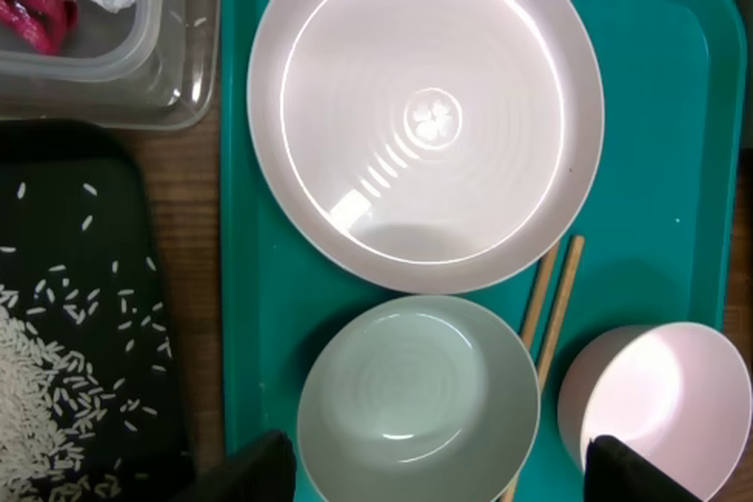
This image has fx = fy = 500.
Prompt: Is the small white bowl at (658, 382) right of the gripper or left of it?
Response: Easy: right.

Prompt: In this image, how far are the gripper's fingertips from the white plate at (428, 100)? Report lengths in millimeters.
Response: Estimated at 213 millimeters.

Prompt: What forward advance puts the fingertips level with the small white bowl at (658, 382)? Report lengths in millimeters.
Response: Estimated 196 millimeters.

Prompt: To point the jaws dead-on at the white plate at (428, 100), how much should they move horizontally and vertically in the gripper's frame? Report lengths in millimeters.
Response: It's 7 millimeters left and 40 millimeters up.

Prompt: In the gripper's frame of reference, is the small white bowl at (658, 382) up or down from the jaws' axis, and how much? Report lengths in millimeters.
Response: Move 135 millimeters down.

